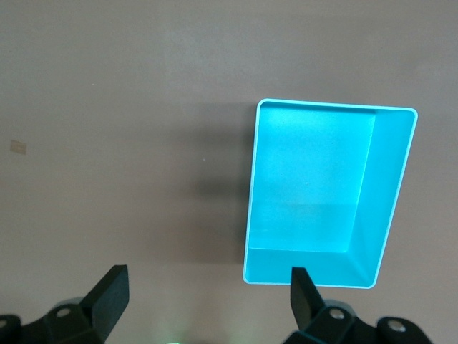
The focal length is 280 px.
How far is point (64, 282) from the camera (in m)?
0.608
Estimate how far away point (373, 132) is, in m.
0.511
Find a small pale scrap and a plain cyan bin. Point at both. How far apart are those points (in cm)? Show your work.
Small pale scrap: pixel (18, 147), depth ≈ 52.0 cm
Plain cyan bin: pixel (330, 161), depth ≈ 53.1 cm
Gap in the image plane ≈ 59.5 cm
Depth gap = 53.1 − 52.0 = 1.1 cm
Distance = √(gap in the image plane² + depth gap²) = √(59.5² + 1.1²) = 59.5 cm
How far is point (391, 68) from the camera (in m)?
0.483
